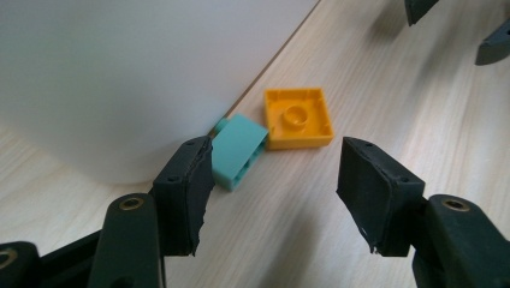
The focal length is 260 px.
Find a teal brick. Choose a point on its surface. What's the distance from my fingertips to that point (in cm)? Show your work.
Where the fingertips would meet: pixel (277, 161), depth ≈ 11.4 cm
Teal brick: pixel (241, 135), depth ≈ 12.5 cm
Forward = object depth - fingertip depth = 12.5 - 11.4 = 1.1 cm
Right of the fingertips ≈ -1.6 cm
Down from the fingertips ≈ -1.2 cm
Distance = sqrt(forward^2 + right^2 + down^2) = sqrt(1.1^2 + (-1.6)^2 + (-1.2)^2) = 2.3 cm
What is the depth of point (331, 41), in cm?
18.3
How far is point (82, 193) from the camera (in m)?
0.122
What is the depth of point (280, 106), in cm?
14.2
